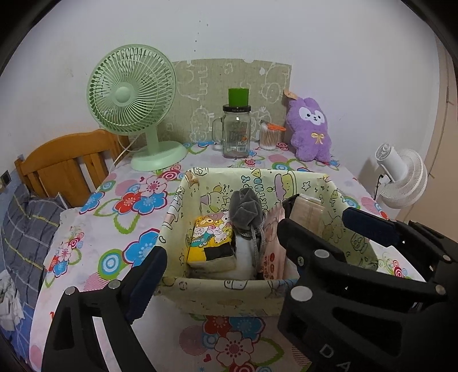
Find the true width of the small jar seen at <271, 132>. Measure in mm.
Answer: It measures about 65 mm.
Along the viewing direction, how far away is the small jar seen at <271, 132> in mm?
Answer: Close to 480 mm.
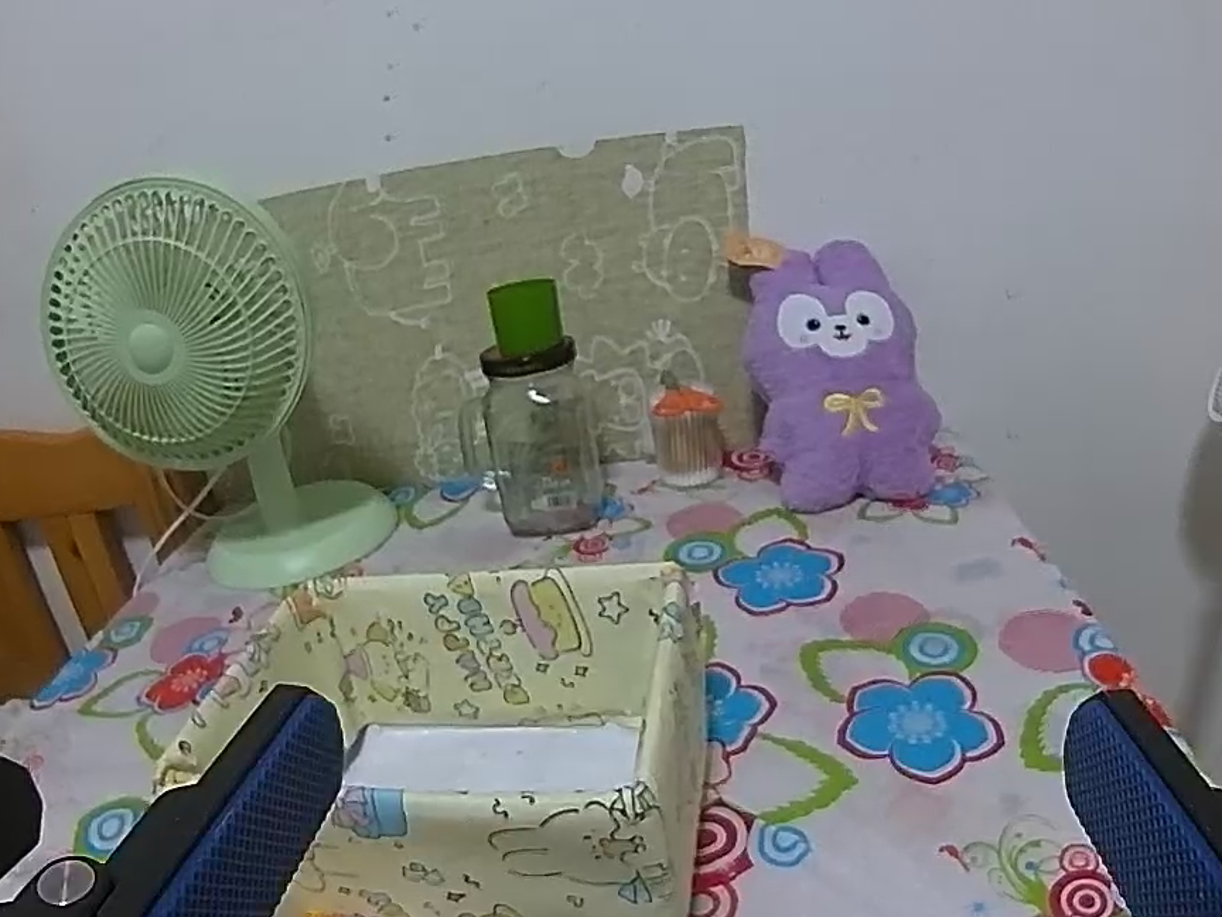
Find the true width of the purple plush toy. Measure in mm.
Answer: It measures about 119 mm.
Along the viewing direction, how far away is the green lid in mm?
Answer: Close to 609 mm.
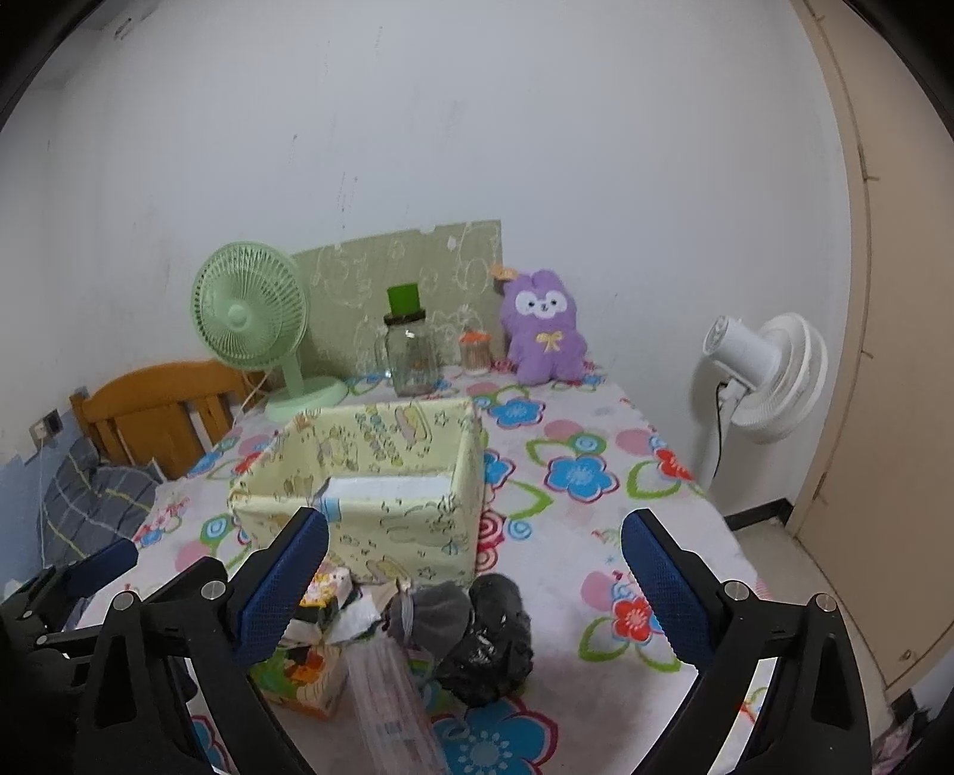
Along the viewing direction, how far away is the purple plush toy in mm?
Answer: Close to 605 mm.
